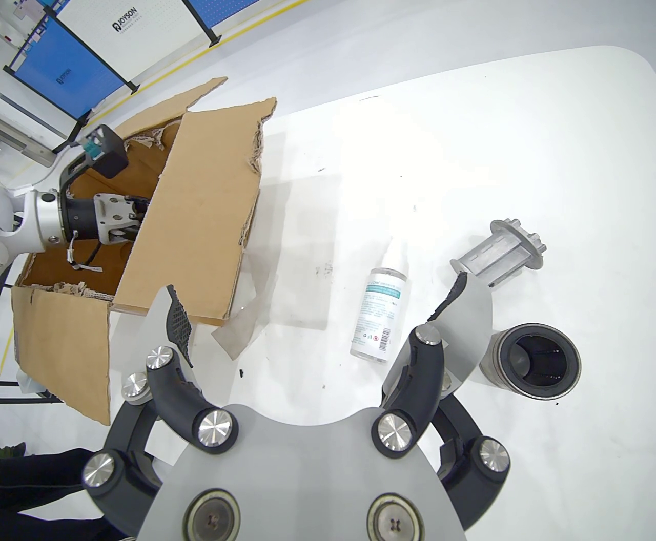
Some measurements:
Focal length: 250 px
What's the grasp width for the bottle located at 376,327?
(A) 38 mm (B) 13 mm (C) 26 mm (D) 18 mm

A

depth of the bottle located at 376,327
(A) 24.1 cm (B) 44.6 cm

A

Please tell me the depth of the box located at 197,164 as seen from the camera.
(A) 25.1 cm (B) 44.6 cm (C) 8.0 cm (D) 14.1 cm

A

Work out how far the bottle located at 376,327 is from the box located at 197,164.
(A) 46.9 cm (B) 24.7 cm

B

